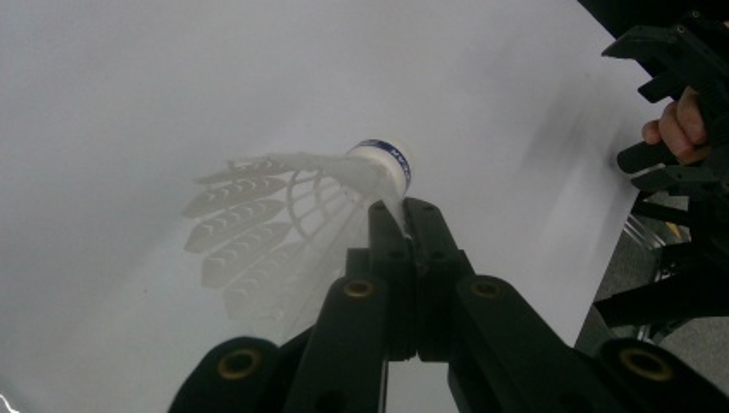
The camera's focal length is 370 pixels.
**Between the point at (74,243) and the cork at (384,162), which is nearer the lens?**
cork at (384,162)

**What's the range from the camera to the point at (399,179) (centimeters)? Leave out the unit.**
13.9

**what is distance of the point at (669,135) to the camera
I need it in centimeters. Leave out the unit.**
28.3

